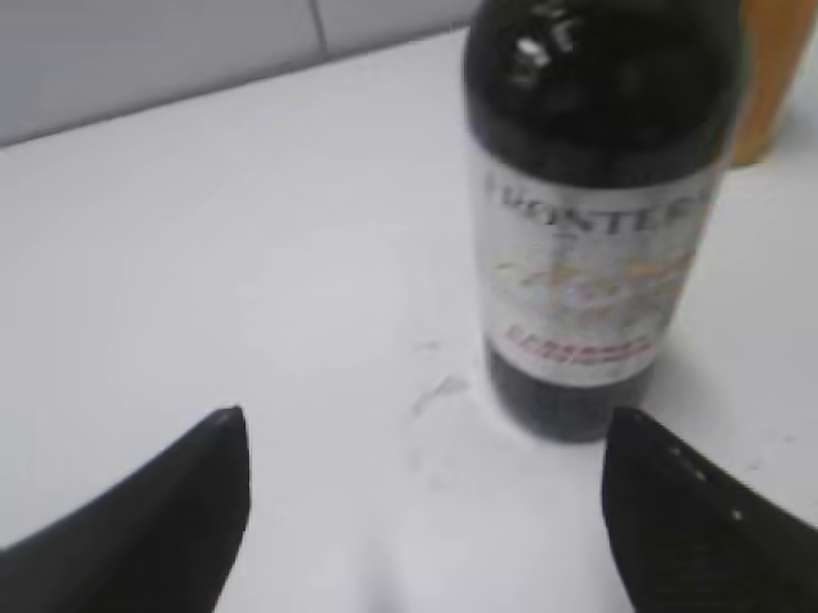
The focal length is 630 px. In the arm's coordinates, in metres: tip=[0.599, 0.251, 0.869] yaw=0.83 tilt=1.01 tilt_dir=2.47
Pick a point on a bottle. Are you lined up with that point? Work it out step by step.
Bottle: pixel (603, 101)
Spot straight below the gripper: (453, 590)
Offset right in the picture ≈ 0.038 m
Offset up in the picture ≈ 0.055 m
Picture right, in the arm's axes = (cos(yaw), sin(yaw)) = (cos(0.83), sin(0.83)) = (0.675, 0.738)
Picture up, in the arm's axes = (-sin(yaw), cos(yaw)) = (-0.738, 0.675)
Move = offset right × picture right + offset up × picture up = 0.038 × (0.675, 0.738) + 0.055 × (-0.738, 0.675) = (-0.015, 0.065) m
New position = tip + move = (0.599, 0.251) + (-0.015, 0.065) = (0.584, 0.316) m
Length of the move = √((-0.015)² + 0.065²) = 0.067 m
Lined up (within 0.02 m)? 0.067 ≥ 0.02, so no
